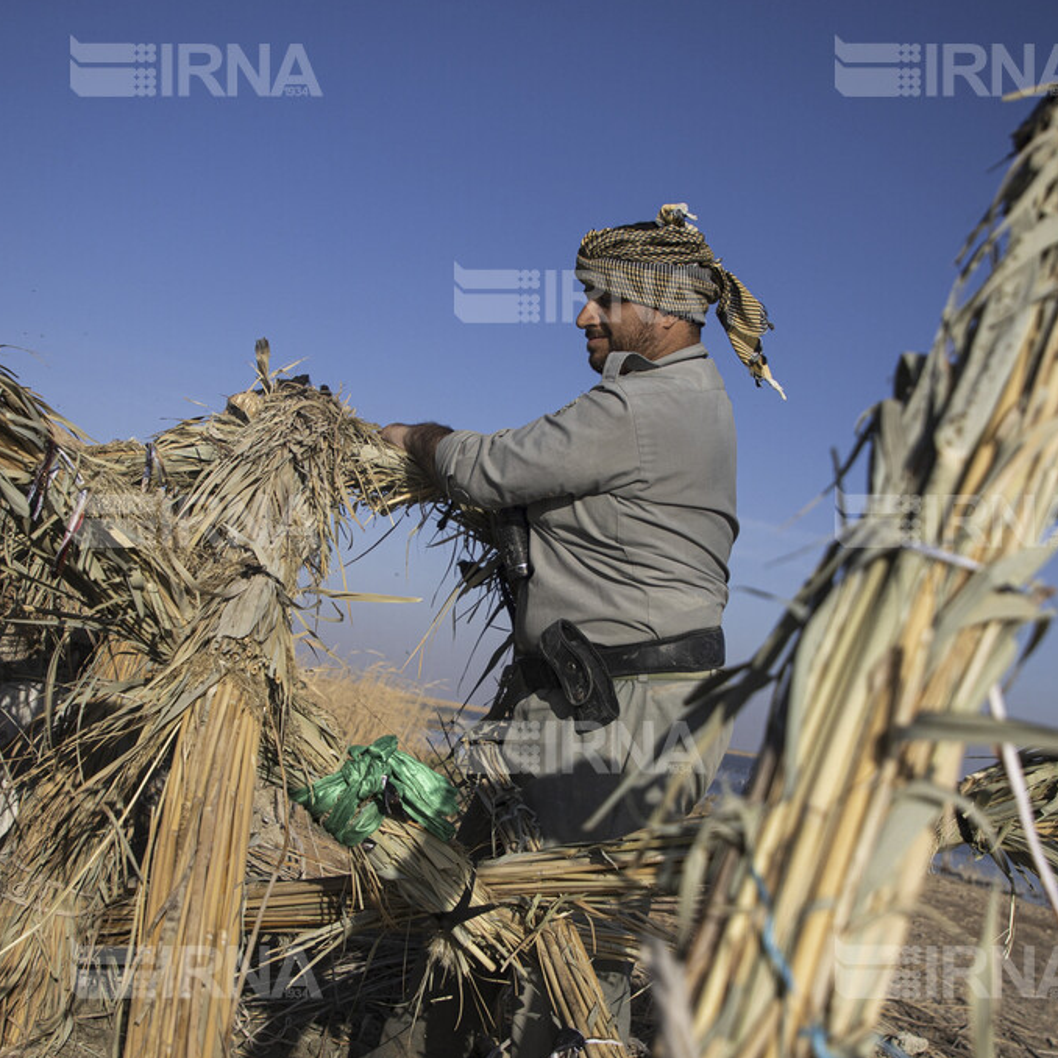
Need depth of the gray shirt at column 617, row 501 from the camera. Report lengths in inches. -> Looks like 86.8 inches.
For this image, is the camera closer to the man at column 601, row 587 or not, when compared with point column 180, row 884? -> No.
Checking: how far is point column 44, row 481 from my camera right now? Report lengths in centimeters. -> 179.0 centimeters.
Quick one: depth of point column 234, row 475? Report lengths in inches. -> That's 79.8 inches.
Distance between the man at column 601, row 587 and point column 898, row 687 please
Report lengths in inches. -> The distance is about 48.1 inches.
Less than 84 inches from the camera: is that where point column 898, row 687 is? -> Yes.
